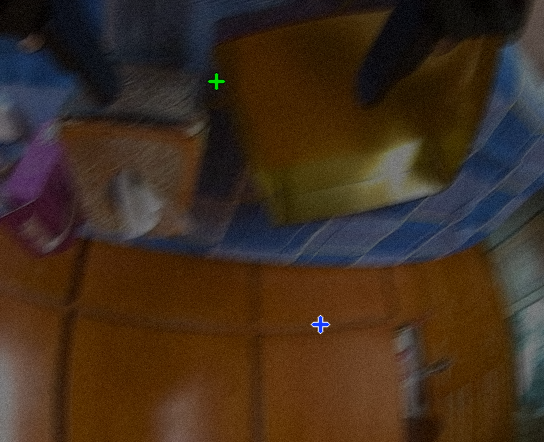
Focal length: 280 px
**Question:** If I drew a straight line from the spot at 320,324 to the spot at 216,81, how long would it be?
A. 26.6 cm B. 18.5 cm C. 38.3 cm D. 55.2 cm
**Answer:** D

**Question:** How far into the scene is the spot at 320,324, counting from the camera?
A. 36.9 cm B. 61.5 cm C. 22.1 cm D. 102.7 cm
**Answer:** B

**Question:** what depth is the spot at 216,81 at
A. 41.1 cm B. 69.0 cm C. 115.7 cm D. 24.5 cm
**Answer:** D

